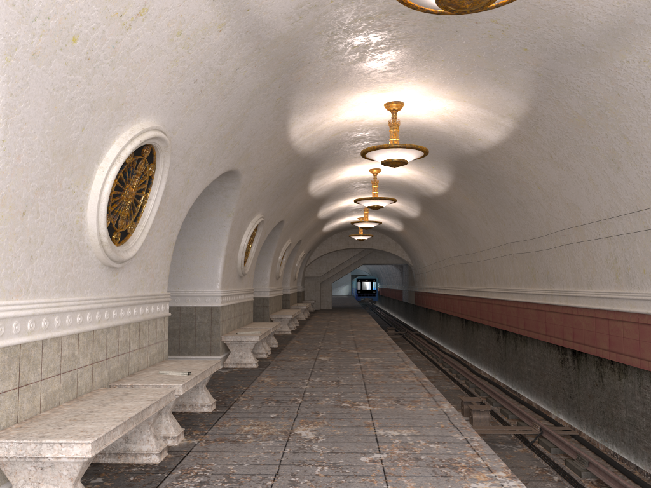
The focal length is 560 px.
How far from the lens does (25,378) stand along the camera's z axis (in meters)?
3.42

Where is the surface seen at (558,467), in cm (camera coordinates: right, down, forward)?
(306, 293, 740)

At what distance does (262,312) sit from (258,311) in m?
0.12

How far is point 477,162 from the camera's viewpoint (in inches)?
400

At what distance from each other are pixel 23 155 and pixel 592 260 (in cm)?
744

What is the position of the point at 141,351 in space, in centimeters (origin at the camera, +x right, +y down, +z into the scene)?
(-177, 103, 541)

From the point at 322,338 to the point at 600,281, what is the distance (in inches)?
287

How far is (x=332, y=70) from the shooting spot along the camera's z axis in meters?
6.64

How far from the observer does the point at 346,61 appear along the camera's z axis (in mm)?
6503

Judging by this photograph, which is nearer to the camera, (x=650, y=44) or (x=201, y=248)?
(x=650, y=44)

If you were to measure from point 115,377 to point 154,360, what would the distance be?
1013mm

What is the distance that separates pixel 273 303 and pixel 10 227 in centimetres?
1284

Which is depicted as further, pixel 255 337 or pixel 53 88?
pixel 255 337

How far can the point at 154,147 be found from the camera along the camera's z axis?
188 inches

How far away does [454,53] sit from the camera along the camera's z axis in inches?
255

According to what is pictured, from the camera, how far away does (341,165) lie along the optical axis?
12128 mm

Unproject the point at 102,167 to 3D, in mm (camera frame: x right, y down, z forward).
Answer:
(-1621, -556, 4090)

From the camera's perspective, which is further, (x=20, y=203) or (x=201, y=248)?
(x=201, y=248)

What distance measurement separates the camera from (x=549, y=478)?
716 centimetres

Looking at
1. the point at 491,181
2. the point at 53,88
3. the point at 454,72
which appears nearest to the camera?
the point at 53,88

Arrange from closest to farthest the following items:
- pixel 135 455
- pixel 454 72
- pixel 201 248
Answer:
pixel 135 455 < pixel 454 72 < pixel 201 248

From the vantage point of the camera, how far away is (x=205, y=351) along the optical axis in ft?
29.2

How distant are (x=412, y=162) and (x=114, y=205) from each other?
8565mm
